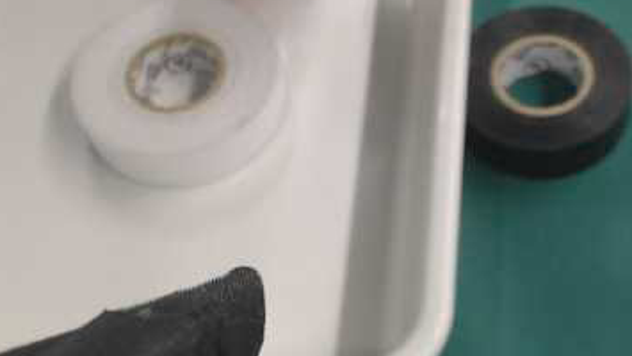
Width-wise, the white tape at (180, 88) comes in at 7.7 centimetres.
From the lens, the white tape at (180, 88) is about 43.0 centimetres away.
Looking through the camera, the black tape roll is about 40.0 centimetres away.
